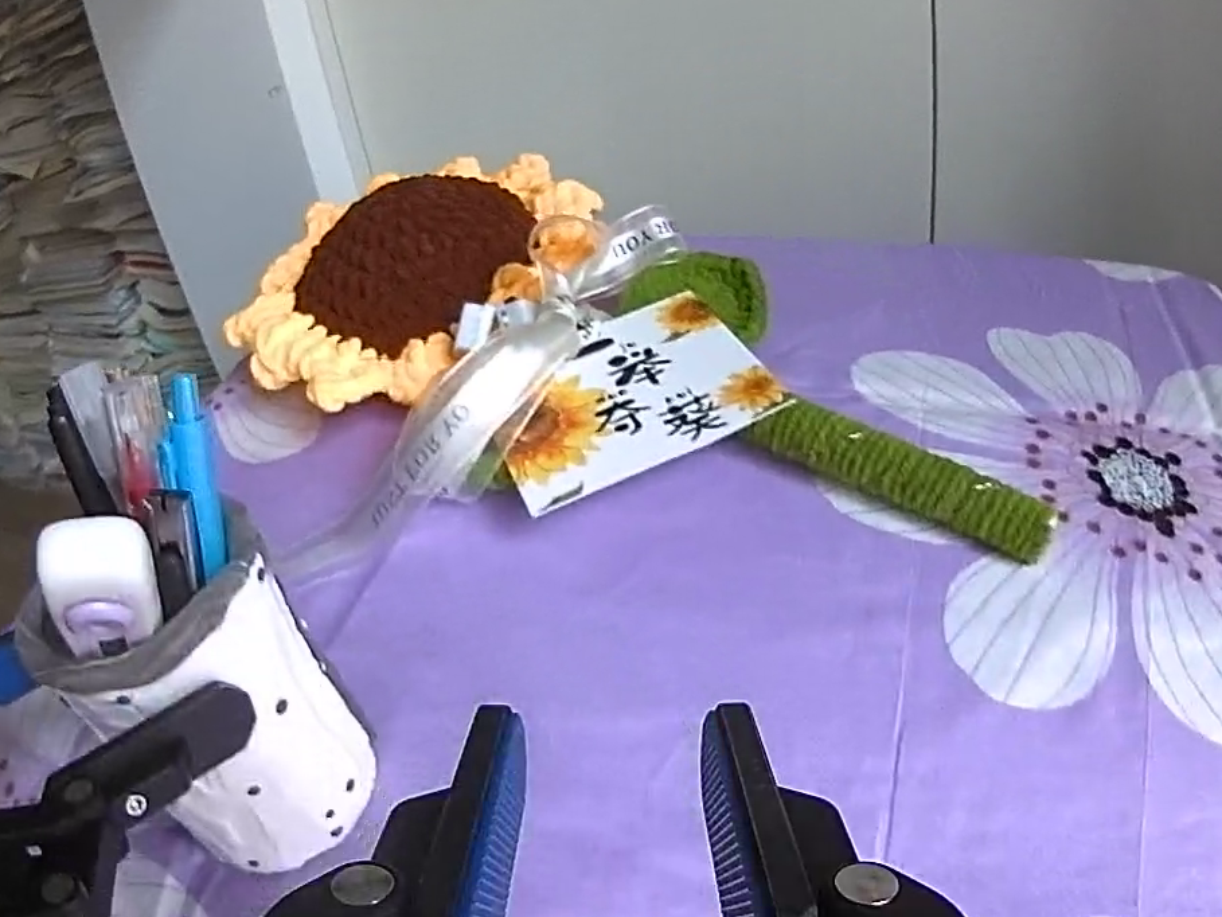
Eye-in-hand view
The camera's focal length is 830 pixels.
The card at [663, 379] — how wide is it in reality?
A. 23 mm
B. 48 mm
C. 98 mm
C. 98 mm
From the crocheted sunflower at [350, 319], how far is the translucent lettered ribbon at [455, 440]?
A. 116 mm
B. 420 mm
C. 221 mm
A. 116 mm
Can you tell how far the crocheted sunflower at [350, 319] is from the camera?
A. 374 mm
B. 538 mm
A. 374 mm
